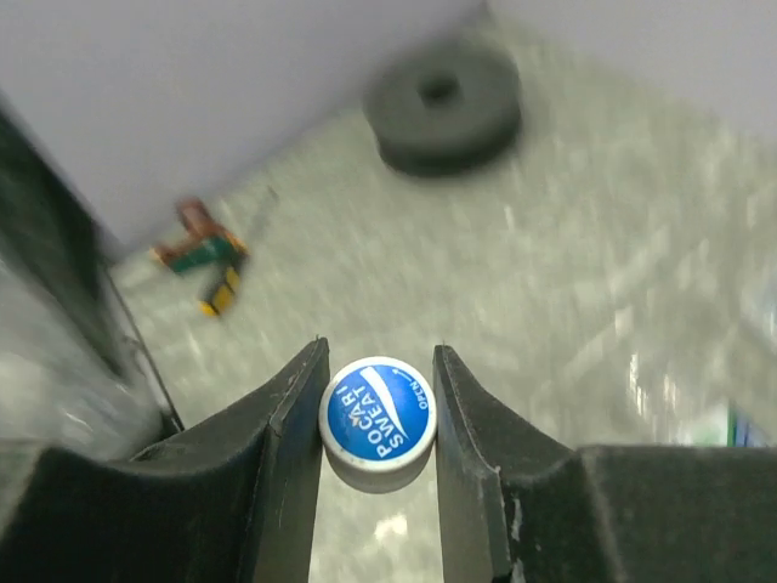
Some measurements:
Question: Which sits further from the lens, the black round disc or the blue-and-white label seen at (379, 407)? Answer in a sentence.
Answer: The black round disc, it's more distant.

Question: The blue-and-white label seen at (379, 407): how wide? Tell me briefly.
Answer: 2.3 cm

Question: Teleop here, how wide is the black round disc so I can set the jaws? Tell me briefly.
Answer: 18.5 cm wide.

